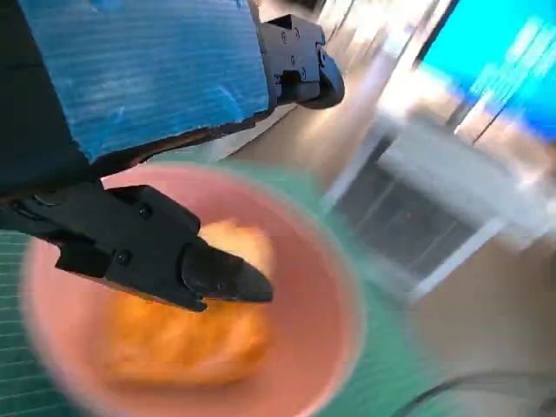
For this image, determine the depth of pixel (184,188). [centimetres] 27.1 cm.
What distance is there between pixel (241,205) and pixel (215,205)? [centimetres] 2.1 cm
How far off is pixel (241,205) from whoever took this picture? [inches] The depth is 11.2 in.
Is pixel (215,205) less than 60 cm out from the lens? Yes
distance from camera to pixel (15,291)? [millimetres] That's 238 mm.
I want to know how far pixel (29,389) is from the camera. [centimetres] Estimated at 19.9 cm.
